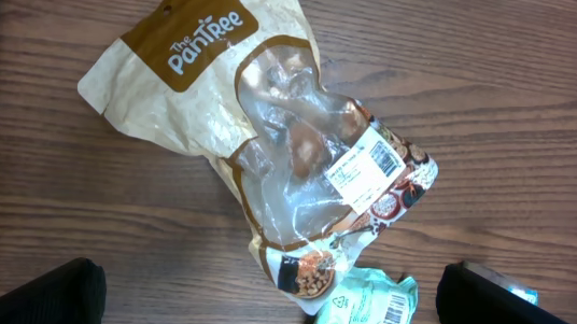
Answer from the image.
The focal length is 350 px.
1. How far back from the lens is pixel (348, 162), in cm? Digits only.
23.2
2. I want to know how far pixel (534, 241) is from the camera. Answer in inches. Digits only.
12.6
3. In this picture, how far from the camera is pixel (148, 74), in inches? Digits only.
7.9
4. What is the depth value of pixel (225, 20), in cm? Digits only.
20.3
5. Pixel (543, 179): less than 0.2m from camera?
no
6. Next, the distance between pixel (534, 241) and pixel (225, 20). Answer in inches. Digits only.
12.6
